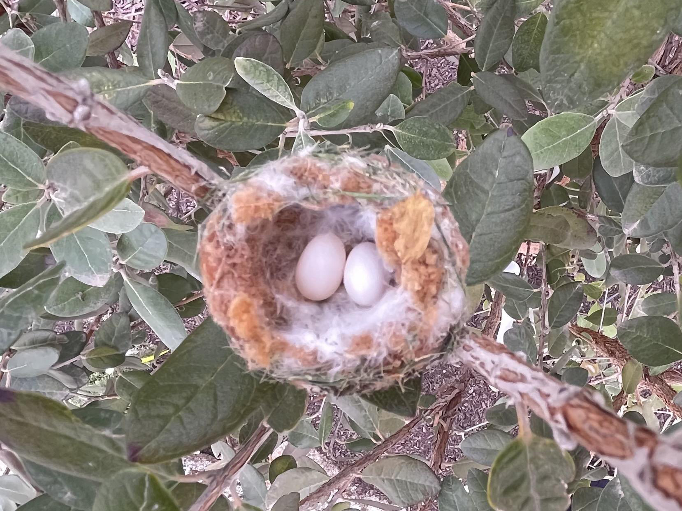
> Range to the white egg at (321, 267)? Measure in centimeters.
15.6 centimeters or so.
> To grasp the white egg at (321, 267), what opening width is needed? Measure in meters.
Maybe 0.010 meters.
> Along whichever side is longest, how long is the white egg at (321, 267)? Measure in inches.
Probably 0.6 inches.
